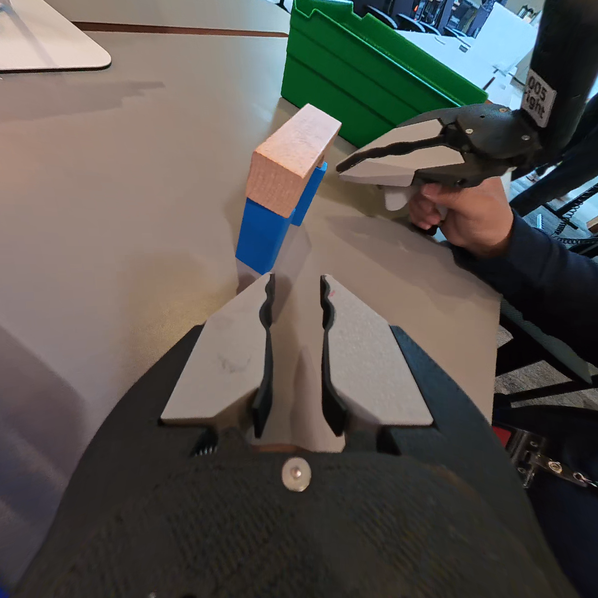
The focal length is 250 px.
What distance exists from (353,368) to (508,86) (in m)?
2.886

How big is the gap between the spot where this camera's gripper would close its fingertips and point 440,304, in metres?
0.183

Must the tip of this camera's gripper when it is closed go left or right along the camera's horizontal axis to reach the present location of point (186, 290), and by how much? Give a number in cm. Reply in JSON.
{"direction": "left", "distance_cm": 7.8}

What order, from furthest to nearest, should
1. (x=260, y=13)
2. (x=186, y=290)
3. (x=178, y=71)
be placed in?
(x=260, y=13)
(x=178, y=71)
(x=186, y=290)

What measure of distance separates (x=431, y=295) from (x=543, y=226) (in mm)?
3558

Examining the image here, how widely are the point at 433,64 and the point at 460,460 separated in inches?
23.15

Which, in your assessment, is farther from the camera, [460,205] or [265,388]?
[460,205]

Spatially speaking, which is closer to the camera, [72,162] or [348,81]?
[72,162]

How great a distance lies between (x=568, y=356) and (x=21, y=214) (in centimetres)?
67.7

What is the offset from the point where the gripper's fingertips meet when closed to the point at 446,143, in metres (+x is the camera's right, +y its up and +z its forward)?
(0.141, 0.133, 0.086)

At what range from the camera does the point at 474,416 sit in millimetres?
64

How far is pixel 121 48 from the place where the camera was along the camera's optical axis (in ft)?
0.989

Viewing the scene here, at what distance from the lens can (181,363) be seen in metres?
0.078

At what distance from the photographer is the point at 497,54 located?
227.1 cm

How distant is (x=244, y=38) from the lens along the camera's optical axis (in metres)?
0.454

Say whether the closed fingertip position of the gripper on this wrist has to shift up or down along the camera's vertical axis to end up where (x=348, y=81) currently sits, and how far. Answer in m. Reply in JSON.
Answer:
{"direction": "up", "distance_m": 0.270}

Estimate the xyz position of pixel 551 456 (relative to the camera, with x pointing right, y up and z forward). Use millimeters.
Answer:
(263, -164, 262)

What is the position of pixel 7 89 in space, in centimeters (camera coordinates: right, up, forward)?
(-24.4, 17.6, 21.0)

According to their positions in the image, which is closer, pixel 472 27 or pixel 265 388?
pixel 265 388

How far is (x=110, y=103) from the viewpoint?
0.245m

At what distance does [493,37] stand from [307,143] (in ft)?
11.552

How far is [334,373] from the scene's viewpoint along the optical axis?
2.97 inches

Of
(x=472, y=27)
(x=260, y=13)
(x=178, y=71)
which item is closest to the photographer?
(x=178, y=71)

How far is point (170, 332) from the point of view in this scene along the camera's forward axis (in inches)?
6.16

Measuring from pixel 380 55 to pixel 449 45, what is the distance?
262.0 centimetres

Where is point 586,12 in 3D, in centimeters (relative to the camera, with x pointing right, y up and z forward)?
(16.2, 16.1, 14.1)

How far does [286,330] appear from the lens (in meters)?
0.185
